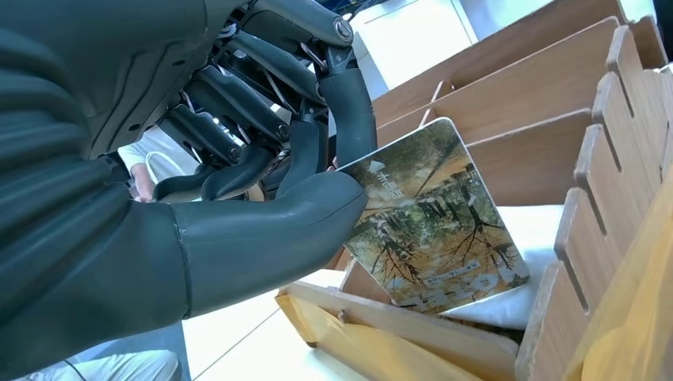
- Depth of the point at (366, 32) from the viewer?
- Approx. 477 millimeters
